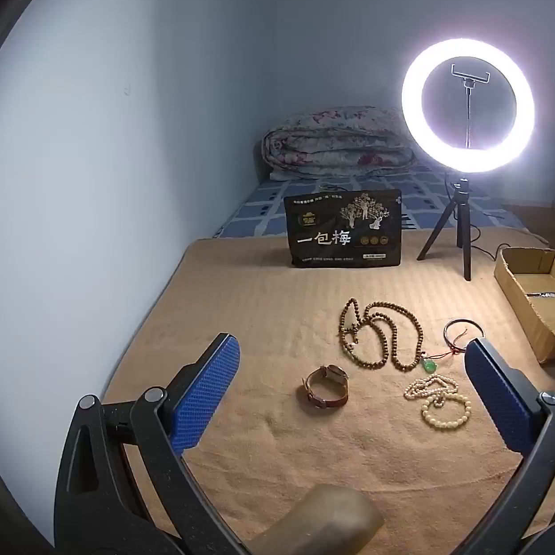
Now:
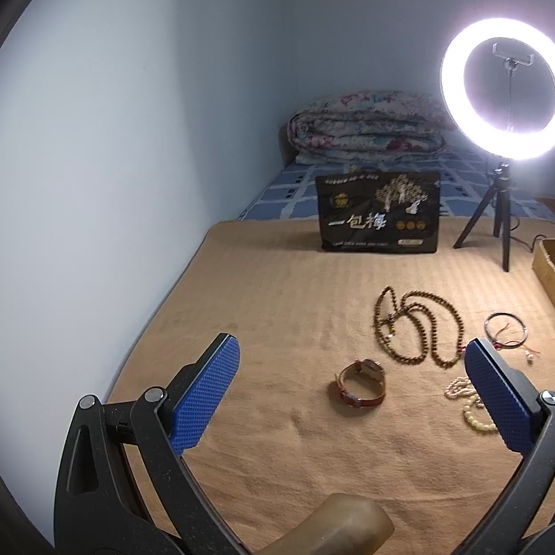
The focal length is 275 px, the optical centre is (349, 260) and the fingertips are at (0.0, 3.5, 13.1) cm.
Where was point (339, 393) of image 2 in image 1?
[306, 396]
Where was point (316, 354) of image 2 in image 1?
[286, 362]
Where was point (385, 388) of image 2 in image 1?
[347, 390]
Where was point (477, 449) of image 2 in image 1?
[436, 445]
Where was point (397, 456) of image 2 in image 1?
[361, 451]
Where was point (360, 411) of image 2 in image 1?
[326, 411]
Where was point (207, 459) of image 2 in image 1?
[194, 458]
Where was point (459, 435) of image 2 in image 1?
[418, 432]
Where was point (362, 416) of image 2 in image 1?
[328, 415]
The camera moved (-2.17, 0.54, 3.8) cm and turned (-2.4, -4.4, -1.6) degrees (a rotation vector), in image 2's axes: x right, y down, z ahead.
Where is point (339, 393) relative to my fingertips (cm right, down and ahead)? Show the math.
Match in image 1: (306, 396)
Lens distortion: too large to triangulate
Depth by eye ≈ 29.8 cm
Right of the camera ≈ -1.2 cm
Down from the camera ≈ 15.8 cm
From the fingertips = (right, down, depth) - fingertips = (-1.2, 15.8, 29.8) - (0.0, 3.5, 13.1) = (-1.2, 12.3, 16.7) cm
Would the fingertips close on that exact spot? no
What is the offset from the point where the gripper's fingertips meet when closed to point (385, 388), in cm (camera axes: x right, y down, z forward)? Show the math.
Match in image 1: (347, 390)
Lens distortion: too large to triangulate
Depth by eye ≈ 28.5 cm
Right of the camera ≈ 4.1 cm
Down from the camera ≈ 14.5 cm
From the fingertips = (right, down, depth) - fingertips = (4.1, 14.5, 28.5) - (0.0, 3.5, 13.1) = (4.1, 11.0, 15.4) cm
Would the fingertips close on that exact spot? no
